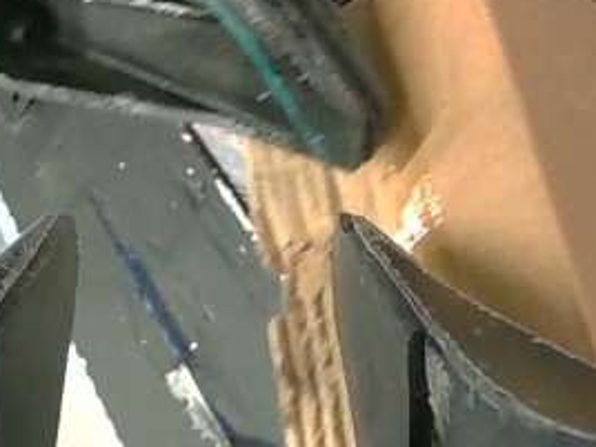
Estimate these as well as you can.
Taking the surface at [370, 441] as the reference, how far behind it is the surface at [465, 143] in depth in centimeters? Return JSON.

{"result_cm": 3.0}

How far does the camera sit from the surface at [239, 356] in centimeters? Return JSON.

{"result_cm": 32.5}

what is distance of the surface at [508, 67] to the camera
[centimeters] Return JSON.

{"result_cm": 14.5}

What's the straight distance from the surface at [150, 316] over to the surface at [239, 356] in centimeters? Return JSON.

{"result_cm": 5.0}

Determine whether the surface at [150, 316] is located at a distance greater than 30 cm from the camera. Return JSON.

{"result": true}

Is the surface at [434, 34] less than 36 cm out from the lens? Return JSON.

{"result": true}

From where this photo was taken, how far away is the surface at [336, 152] in centimeters? Return JSON.

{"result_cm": 15.5}

